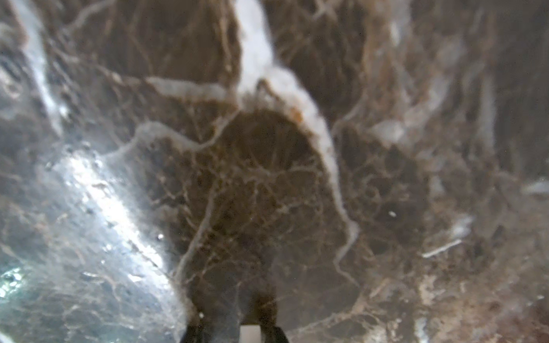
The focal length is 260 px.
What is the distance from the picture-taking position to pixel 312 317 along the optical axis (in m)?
0.096

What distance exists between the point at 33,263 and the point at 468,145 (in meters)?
0.126

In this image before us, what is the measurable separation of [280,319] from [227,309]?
2.0 centimetres

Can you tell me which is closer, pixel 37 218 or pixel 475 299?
pixel 37 218

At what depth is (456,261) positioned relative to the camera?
3.90 inches

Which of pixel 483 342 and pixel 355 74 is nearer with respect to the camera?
pixel 355 74

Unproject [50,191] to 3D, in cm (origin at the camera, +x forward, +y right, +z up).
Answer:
(5.8, -5.7, -0.5)

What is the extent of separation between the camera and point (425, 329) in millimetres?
112

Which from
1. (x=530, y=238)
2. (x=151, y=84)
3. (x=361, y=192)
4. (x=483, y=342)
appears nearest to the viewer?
(x=151, y=84)

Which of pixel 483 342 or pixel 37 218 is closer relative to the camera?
pixel 37 218

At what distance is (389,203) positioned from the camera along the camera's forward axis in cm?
8.3

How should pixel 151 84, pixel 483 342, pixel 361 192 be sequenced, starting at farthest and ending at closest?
pixel 483 342
pixel 361 192
pixel 151 84

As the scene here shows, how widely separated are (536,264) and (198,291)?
0.121m

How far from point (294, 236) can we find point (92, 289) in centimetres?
6.5

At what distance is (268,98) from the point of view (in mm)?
63

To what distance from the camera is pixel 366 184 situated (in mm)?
79

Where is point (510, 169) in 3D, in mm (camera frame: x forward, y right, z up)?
(88, 66, 0)

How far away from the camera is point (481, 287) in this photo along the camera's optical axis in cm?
10.8

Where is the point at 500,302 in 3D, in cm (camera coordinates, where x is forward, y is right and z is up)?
(11.4, 8.6, -4.8)

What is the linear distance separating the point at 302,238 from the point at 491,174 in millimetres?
56

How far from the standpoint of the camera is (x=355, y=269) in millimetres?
91

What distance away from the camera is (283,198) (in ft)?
0.243
